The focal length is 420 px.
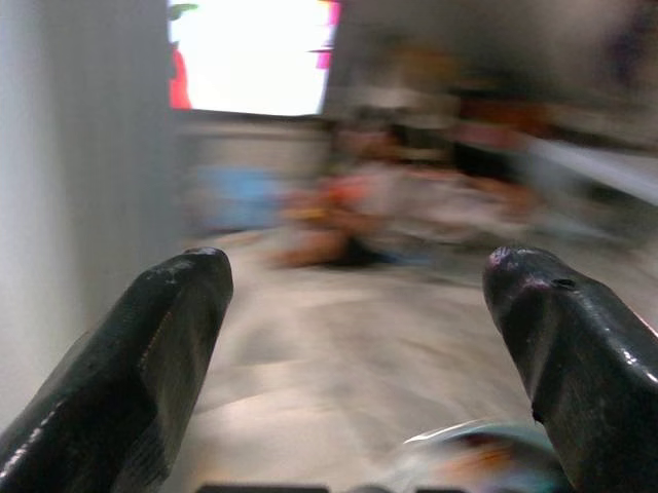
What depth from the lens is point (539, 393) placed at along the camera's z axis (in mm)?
78

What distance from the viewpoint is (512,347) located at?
8.9 centimetres

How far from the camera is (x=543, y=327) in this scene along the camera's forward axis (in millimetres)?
77

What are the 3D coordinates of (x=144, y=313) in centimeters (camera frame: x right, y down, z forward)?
(-3.0, 1.0, 6.7)

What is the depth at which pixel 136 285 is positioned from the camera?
0.078 m

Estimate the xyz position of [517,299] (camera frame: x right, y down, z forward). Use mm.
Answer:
(38, 10, 86)

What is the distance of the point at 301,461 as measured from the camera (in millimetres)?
940

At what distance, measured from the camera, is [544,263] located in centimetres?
8.5

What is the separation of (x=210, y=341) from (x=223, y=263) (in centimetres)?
2.2

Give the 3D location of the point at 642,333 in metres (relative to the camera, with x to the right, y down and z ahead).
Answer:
(0.047, 0.013, 0.062)

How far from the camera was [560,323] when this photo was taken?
0.237ft

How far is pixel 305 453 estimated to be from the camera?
956mm

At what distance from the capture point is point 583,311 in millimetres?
69
